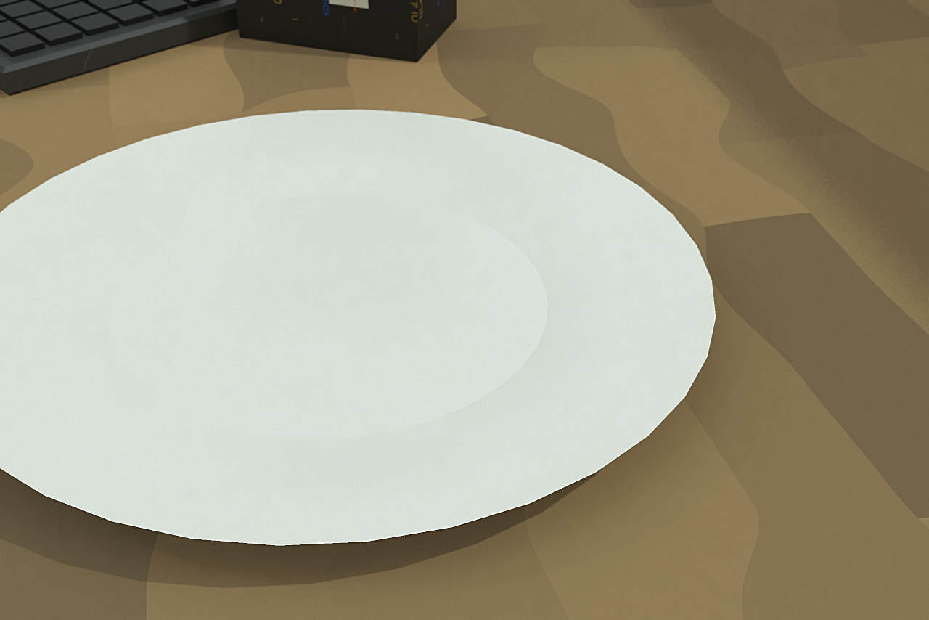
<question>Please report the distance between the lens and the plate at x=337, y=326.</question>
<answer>0.427 m</answer>
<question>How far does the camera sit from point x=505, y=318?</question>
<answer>0.432 m</answer>
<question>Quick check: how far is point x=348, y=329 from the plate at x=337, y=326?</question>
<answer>0.004 m</answer>
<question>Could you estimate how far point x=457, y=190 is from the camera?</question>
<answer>0.499 m</answer>
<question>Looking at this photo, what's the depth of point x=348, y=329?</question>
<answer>0.426 m</answer>
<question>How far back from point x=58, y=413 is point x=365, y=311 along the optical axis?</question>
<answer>0.059 m</answer>
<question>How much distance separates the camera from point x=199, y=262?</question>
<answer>0.460 m</answer>
